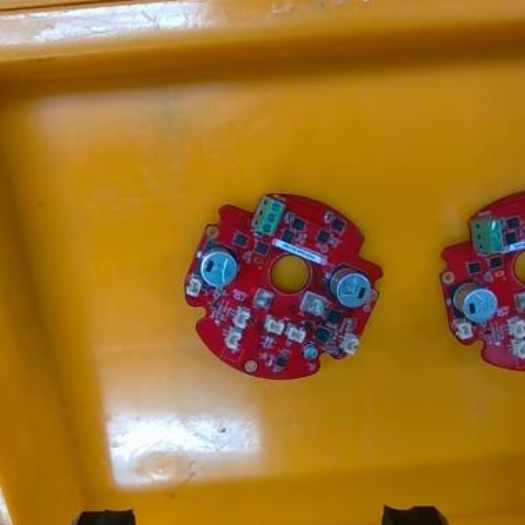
Is the round red circuit board seen at [234, 265] more than 70 millimetres wide, edge to edge? yes
The yellow bin seen at [104, 57] or the round red circuit board seen at [234, 265]: which one is nearer the camera? yellow bin
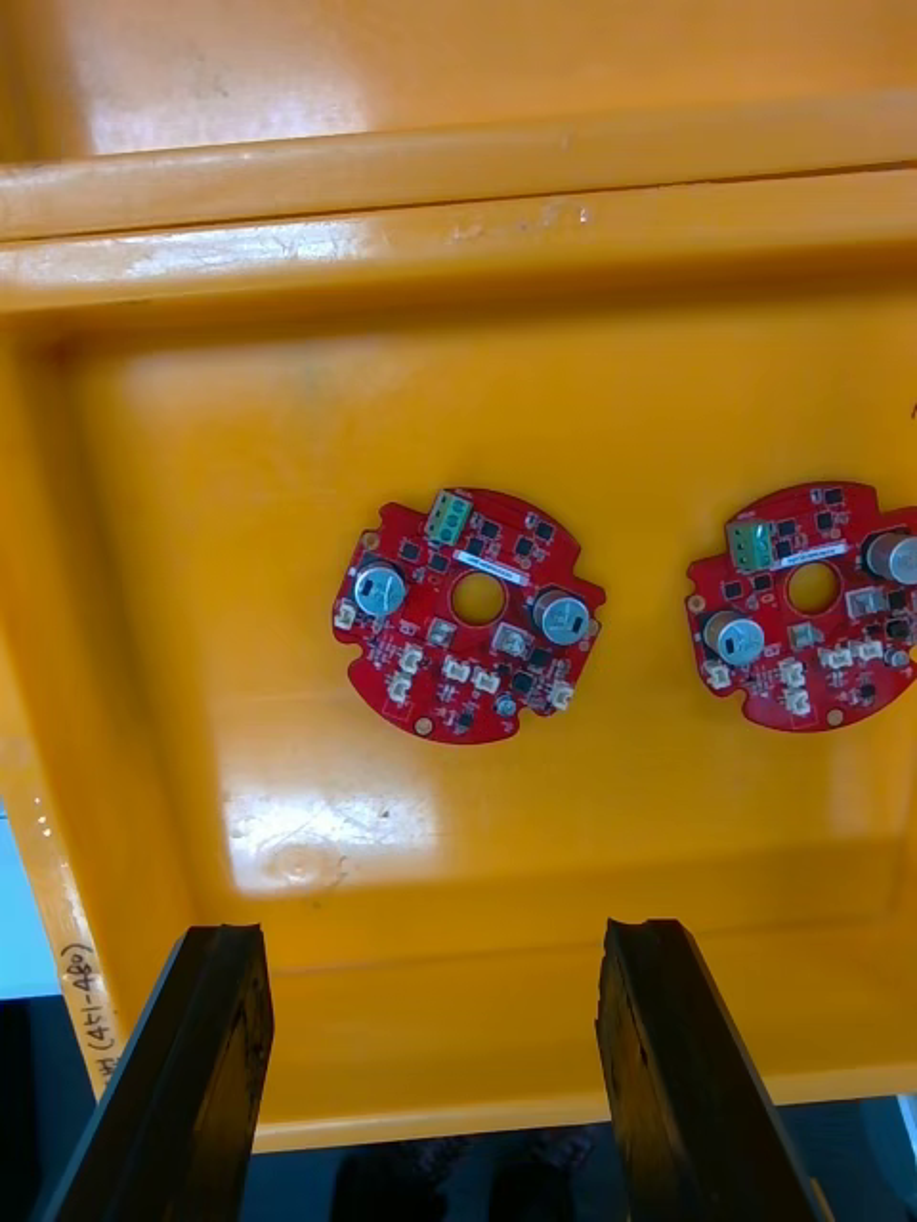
The round red circuit board seen at [415, 659] or the yellow bin seen at [224, 298]: which one is nearer the camera? yellow bin
